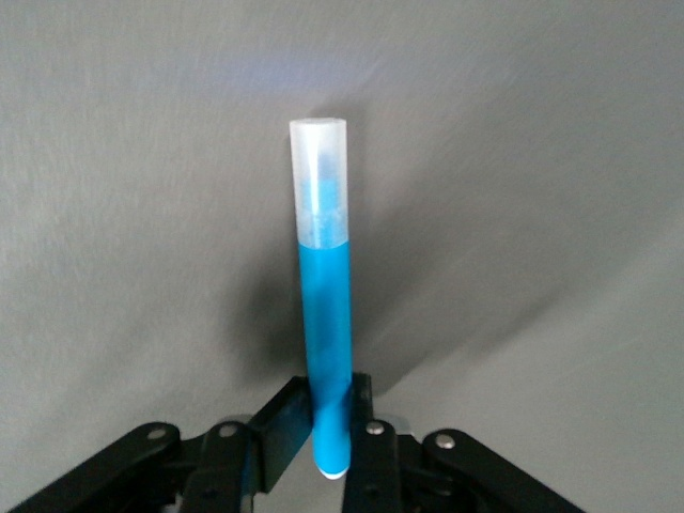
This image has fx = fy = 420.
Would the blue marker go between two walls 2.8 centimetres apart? Yes.
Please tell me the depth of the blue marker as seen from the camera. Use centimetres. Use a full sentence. From the lens, the blue marker is about 12.4 centimetres away.
